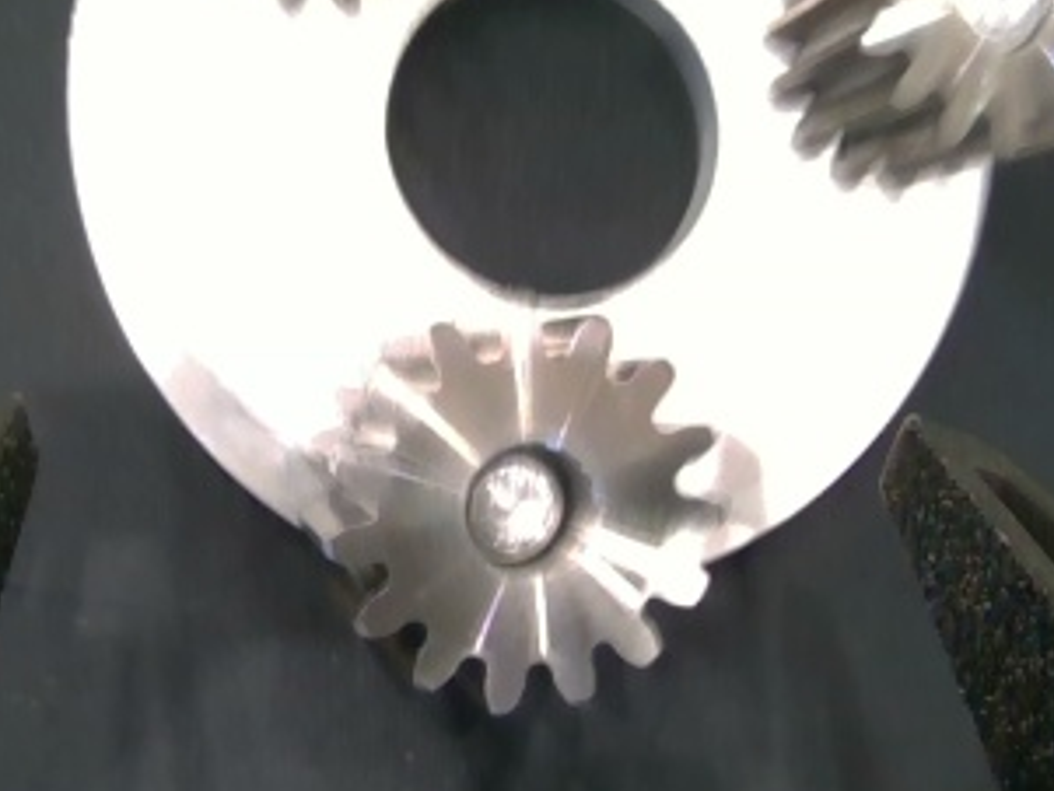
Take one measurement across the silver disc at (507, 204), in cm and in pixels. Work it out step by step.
Actual span ≈ 13.6 cm
Edge pixels: (82, 204), (982, 204)
Span in the image = 982 - 82 = 900 px
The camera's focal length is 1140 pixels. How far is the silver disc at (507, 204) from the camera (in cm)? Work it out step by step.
Depth = focal length * actual span / span in the image = 1140 * 13.6 / 900 = 17.2 cm
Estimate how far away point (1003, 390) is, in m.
0.190
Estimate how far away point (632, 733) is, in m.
0.186
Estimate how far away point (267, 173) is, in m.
0.163
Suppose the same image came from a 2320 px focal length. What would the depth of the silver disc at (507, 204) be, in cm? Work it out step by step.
Depth = focal length * actual span / span in the image = 2320 * 13.6 / 900 = 35.1 cm
